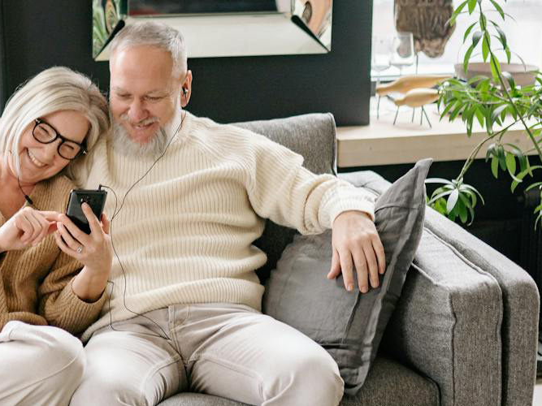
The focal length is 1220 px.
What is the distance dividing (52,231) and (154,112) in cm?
29

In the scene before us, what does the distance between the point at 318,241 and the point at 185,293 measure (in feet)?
0.89

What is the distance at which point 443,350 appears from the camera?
207 centimetres

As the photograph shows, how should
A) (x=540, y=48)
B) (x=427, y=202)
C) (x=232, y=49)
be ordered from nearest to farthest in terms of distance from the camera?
(x=427, y=202) → (x=232, y=49) → (x=540, y=48)

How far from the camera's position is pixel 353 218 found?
2.17 metres

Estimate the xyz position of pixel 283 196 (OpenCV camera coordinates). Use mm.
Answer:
(22, -13, 2337)

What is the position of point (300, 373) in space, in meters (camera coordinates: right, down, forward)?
(0.05, 0.27, 1.95)

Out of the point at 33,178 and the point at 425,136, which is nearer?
the point at 33,178

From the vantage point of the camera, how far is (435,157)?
3.05 m

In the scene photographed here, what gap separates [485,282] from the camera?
207 centimetres

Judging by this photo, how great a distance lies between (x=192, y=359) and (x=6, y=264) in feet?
1.28

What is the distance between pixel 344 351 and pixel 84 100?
0.64 meters

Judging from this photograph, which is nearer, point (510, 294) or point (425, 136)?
point (510, 294)

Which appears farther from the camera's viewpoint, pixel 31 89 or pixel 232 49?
pixel 232 49

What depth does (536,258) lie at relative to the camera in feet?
11.0

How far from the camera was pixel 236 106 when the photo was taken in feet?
9.93

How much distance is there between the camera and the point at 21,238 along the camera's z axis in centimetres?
204

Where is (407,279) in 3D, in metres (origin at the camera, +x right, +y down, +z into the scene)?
(0.24, 0.14, 2.18)

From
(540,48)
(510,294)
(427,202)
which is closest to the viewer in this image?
(510,294)

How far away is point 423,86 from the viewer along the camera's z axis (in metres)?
3.18

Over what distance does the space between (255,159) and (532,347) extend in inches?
25.3

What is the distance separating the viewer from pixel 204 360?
2.10 metres

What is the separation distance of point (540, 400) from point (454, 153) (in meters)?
0.63
